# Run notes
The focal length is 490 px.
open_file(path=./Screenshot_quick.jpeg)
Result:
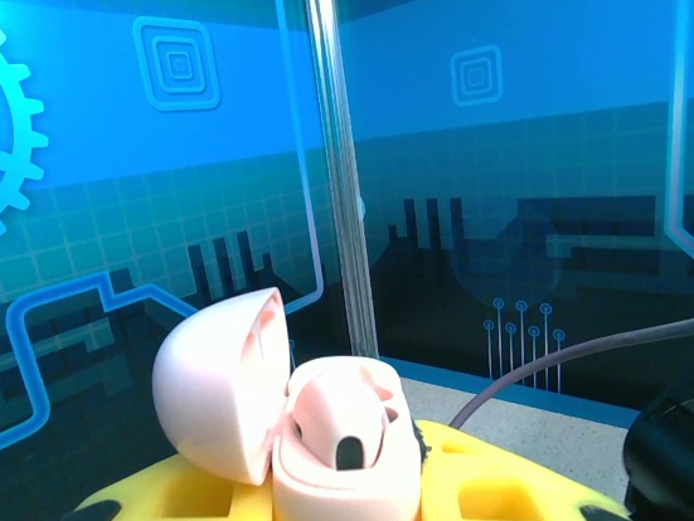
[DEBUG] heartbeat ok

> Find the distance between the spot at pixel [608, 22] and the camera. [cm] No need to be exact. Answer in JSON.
{"value_cm": 59}
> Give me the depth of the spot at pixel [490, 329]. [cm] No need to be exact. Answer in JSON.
{"value_cm": 80}
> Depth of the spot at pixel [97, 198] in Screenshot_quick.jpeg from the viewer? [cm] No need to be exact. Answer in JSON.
{"value_cm": 58}
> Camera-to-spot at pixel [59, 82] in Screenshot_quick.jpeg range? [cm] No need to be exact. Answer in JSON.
{"value_cm": 55}
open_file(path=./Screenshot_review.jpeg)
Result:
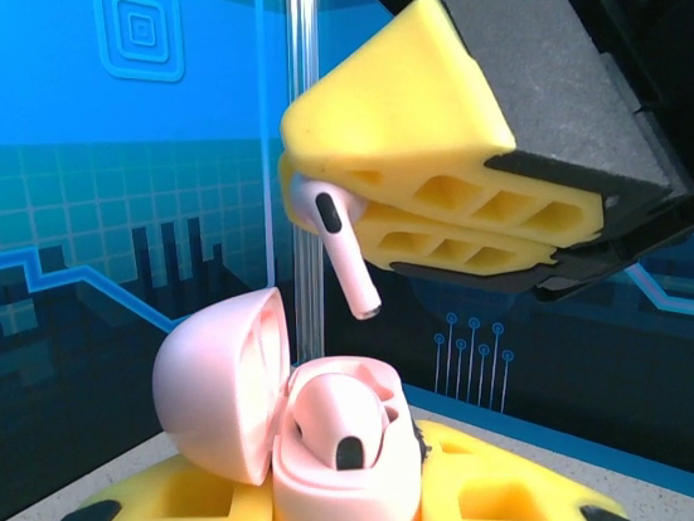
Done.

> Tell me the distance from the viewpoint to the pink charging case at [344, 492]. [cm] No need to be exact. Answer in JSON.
{"value_cm": 6}
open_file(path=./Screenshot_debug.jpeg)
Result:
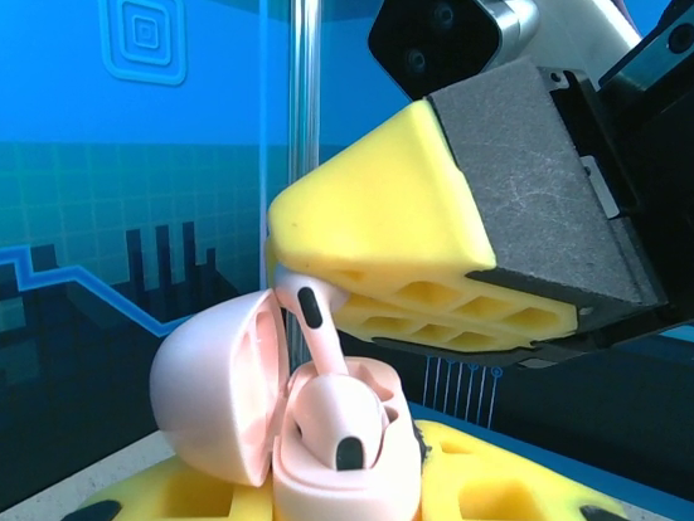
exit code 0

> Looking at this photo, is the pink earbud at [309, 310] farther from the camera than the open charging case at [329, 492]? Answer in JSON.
{"value": true}
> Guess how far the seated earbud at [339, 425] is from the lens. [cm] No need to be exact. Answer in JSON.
{"value_cm": 6}
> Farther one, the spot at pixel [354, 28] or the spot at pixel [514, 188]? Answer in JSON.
{"value": "spot at pixel [354, 28]"}
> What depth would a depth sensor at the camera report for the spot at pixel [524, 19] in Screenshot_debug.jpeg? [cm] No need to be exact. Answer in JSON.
{"value_cm": 14}
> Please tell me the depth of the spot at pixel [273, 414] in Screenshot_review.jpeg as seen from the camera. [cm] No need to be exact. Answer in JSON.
{"value_cm": 7}
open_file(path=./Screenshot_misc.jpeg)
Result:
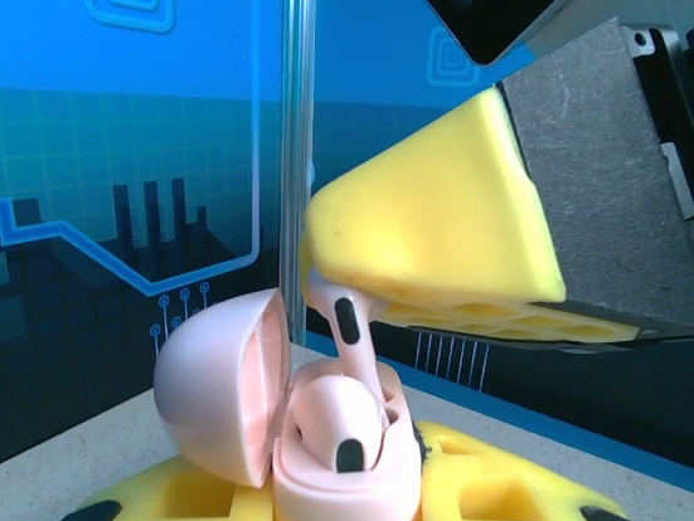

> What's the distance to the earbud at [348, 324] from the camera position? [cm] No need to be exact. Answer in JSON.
{"value_cm": 8}
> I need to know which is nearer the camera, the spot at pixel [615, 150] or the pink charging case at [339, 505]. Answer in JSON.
{"value": "pink charging case at [339, 505]"}
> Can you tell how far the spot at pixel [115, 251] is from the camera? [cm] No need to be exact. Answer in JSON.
{"value_cm": 61}
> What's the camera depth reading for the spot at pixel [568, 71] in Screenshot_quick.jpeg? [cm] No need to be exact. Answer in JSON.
{"value_cm": 63}
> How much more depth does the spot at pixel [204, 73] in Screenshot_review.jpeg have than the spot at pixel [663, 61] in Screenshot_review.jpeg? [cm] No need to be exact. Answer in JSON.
{"value_cm": 57}
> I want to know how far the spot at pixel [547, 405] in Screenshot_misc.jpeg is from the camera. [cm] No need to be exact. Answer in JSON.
{"value_cm": 70}
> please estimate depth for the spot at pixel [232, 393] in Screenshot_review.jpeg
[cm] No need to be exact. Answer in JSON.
{"value_cm": 6}
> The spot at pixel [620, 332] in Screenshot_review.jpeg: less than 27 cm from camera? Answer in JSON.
{"value": false}
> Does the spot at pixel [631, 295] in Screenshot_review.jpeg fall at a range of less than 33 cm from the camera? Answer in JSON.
{"value": false}
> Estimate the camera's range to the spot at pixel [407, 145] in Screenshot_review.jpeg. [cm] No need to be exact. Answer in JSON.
{"value_cm": 8}
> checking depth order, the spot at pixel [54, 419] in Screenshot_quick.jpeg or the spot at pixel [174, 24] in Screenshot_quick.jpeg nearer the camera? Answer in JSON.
{"value": "spot at pixel [54, 419] in Screenshot_quick.jpeg"}
